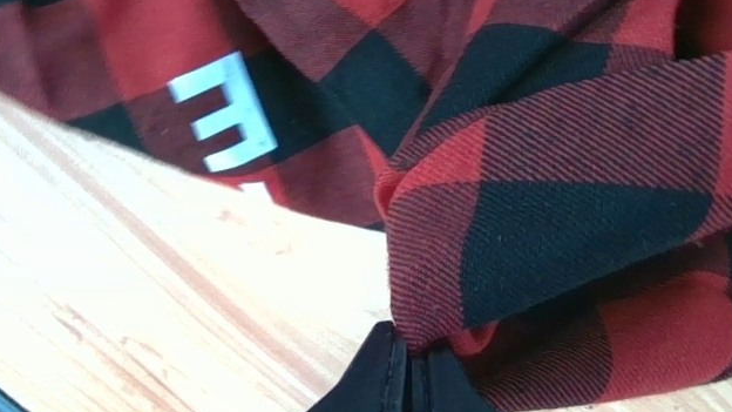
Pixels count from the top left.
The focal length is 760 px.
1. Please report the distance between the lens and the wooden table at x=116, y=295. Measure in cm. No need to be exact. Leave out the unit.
35
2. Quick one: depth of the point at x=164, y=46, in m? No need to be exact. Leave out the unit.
0.26
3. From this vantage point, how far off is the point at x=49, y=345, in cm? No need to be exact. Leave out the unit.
37
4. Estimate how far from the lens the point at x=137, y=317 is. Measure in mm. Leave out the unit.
350
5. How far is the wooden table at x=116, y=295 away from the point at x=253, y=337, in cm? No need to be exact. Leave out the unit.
7
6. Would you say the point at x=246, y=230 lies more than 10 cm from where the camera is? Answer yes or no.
Yes
